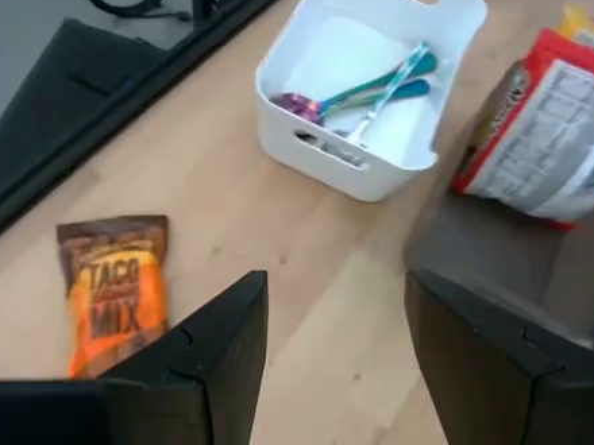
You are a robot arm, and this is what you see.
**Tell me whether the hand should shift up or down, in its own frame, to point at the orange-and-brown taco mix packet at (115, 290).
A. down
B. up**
A.

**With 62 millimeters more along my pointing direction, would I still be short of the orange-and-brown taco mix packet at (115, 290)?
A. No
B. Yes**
B.

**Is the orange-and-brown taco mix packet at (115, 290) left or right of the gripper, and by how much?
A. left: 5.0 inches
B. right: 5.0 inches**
A.

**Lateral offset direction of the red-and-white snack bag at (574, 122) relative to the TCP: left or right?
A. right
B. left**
A.

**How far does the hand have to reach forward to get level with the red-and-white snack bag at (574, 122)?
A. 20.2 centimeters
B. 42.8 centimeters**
A.

